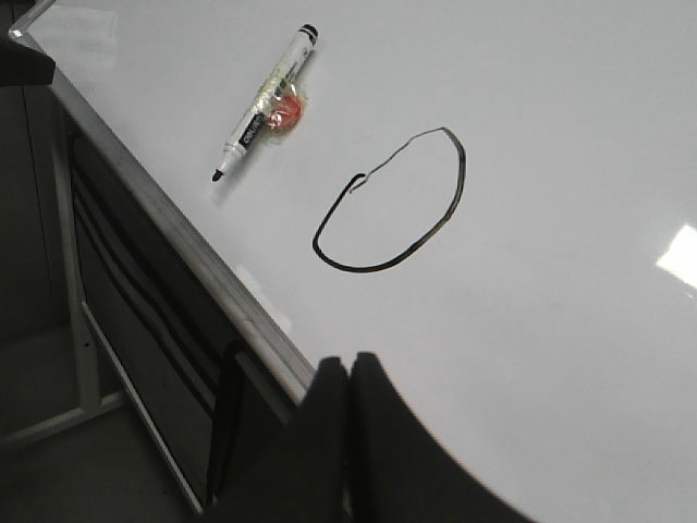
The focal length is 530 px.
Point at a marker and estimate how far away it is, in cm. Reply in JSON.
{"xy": [286, 70], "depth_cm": 38.1}
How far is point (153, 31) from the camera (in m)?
0.491
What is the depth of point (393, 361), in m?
0.291
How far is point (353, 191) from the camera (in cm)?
34.5
